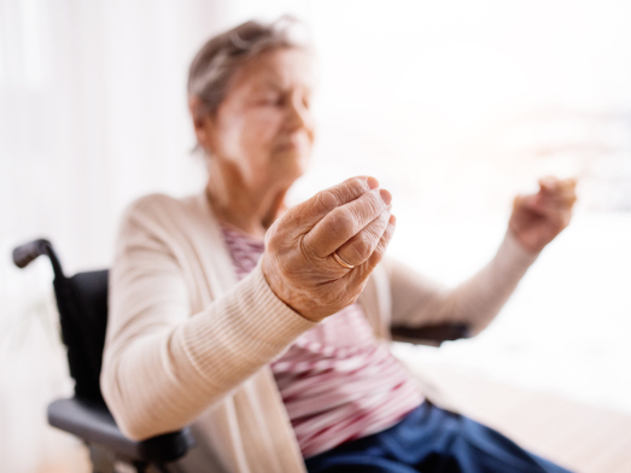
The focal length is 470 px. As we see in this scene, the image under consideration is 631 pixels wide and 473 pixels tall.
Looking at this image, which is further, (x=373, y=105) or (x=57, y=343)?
(x=373, y=105)

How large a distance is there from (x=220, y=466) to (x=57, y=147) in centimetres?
142

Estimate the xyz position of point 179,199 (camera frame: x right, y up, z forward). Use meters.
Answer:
(-0.26, 0.07, 0.91)

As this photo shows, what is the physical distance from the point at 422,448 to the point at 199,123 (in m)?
0.73

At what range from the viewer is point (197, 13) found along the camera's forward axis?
2332mm

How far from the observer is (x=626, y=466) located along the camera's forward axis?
61.7 inches

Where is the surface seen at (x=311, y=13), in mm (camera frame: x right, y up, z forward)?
(-17, 1027, 2163)

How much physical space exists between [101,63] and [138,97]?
0.69 ft

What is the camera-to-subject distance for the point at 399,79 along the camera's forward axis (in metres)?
1.96

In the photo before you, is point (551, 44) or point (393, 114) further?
point (393, 114)

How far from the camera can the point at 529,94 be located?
176cm

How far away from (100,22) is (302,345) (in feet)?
5.62

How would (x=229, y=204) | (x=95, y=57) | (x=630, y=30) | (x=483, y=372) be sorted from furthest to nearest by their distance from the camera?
(x=483, y=372)
(x=95, y=57)
(x=630, y=30)
(x=229, y=204)

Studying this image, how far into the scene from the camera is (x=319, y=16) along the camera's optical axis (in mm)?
2160

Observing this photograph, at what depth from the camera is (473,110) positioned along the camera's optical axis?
188cm

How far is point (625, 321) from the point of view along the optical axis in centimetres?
181

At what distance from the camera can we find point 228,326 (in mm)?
533

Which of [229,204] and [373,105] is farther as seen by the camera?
[373,105]

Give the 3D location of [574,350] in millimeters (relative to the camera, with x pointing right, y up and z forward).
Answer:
(1119, -492, 2037)

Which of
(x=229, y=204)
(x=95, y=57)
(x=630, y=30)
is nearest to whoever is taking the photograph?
(x=229, y=204)

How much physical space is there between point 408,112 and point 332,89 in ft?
1.17

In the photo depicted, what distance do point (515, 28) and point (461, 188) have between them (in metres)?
0.64

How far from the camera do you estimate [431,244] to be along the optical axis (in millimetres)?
2183
